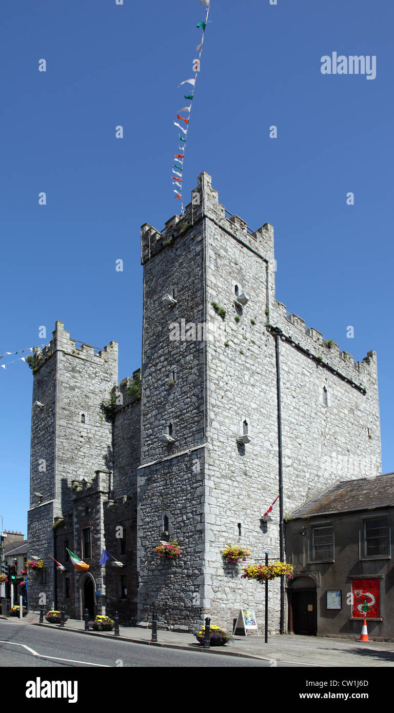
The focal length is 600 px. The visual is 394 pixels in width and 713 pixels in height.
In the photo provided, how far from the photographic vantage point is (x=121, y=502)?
80.8 feet

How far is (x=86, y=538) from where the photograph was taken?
26.7 meters

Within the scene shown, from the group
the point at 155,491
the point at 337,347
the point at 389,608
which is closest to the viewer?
the point at 389,608

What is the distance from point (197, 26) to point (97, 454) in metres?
21.6

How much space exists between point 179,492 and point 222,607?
383cm

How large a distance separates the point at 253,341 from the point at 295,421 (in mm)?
3902

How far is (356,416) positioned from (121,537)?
12.7 metres

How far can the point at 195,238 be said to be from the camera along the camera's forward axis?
2281 centimetres

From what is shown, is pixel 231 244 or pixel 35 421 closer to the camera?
pixel 231 244

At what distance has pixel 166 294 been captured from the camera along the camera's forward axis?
2388 centimetres

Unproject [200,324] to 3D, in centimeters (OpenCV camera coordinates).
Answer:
(14, -113, 2130)

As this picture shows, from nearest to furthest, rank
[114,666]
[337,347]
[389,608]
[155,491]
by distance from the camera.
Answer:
[114,666] → [389,608] → [155,491] → [337,347]

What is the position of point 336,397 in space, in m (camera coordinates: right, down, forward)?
(6.52, 1.93, 28.16)

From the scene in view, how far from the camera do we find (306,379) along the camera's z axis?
26141mm

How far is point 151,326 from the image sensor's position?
958 inches

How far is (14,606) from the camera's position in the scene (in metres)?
31.6

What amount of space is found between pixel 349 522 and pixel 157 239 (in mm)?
13345

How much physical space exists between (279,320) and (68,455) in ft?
43.7

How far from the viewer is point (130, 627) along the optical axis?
2152cm

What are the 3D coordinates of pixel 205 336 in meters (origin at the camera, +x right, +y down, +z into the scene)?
(0.31, -0.68, 20.86)

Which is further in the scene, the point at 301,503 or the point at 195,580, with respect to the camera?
the point at 301,503

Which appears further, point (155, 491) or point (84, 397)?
point (84, 397)

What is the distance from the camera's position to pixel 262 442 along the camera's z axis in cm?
2231
